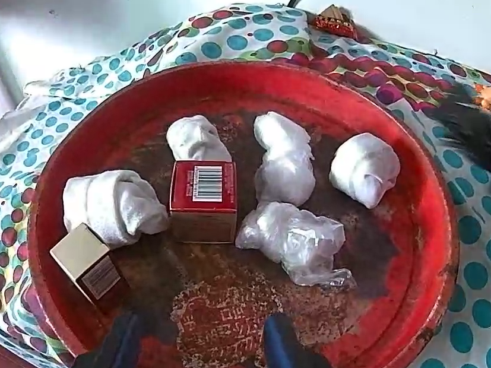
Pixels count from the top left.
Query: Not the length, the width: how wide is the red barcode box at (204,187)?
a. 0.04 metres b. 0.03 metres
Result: a.
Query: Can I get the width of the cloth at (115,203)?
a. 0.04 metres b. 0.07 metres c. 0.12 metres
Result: b.
